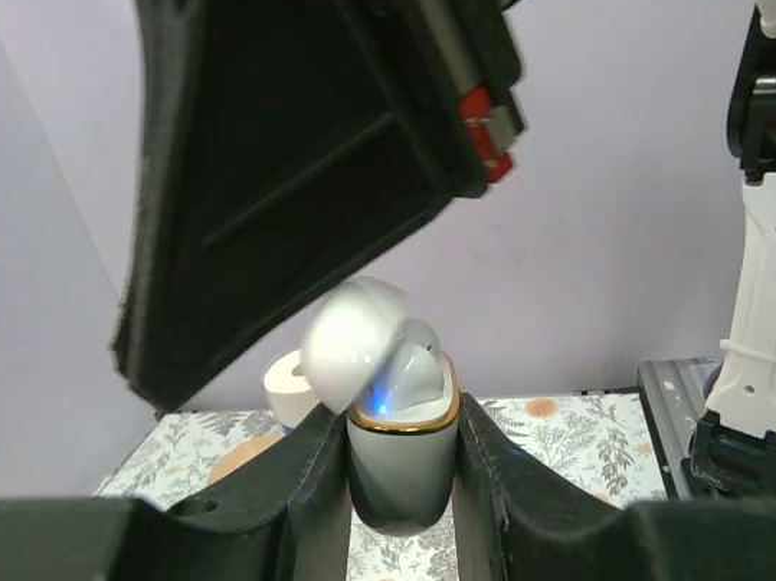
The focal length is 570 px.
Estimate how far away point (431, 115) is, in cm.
11.7
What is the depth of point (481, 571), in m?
0.086
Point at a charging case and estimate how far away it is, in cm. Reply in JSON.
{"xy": [402, 450], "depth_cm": 10.6}
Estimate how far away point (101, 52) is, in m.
0.674
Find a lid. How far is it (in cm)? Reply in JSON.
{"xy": [352, 338], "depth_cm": 10.8}
